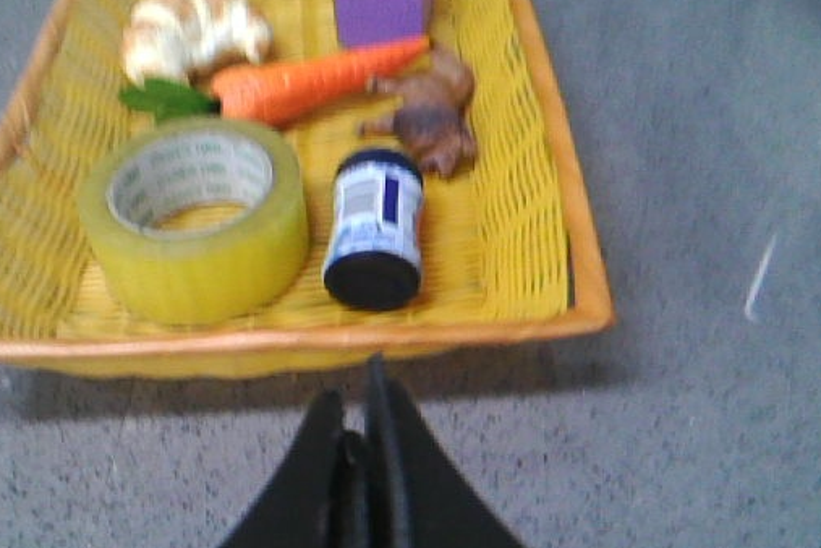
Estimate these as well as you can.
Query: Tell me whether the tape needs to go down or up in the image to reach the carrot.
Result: up
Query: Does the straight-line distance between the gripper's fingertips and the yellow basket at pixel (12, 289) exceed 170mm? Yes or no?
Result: yes
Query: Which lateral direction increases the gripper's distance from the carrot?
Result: right
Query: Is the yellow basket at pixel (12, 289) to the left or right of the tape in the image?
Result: left
